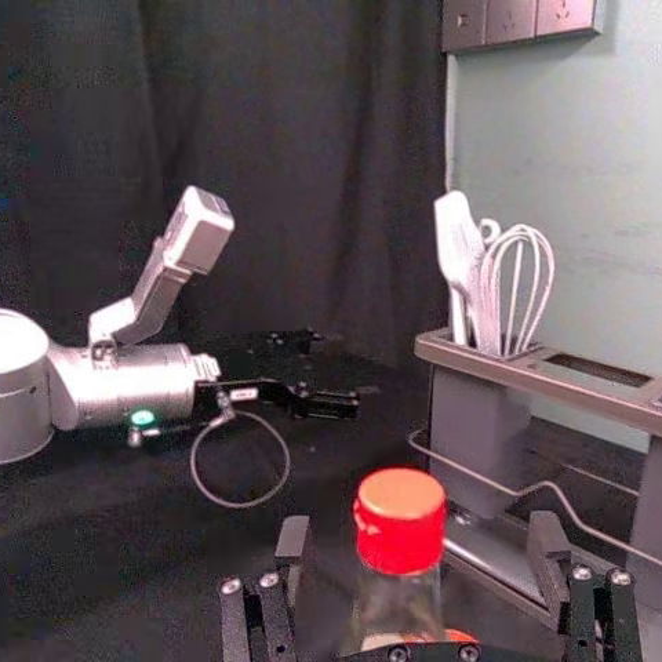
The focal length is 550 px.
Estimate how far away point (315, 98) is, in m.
0.866
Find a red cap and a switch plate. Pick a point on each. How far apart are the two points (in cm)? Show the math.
Red cap: at (400, 502), depth ≈ 17.4 cm
Switch plate: at (510, 21), depth ≈ 82.7 cm
Gap across the image ≈ 56.5 cm
Depth gap = 82.7 − 17.4 = 65.3 cm
Distance = √(gap across the image² + depth gap²) = √(56.5² + 65.3²) = 86.4 cm
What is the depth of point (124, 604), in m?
0.356
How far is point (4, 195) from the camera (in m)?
0.665
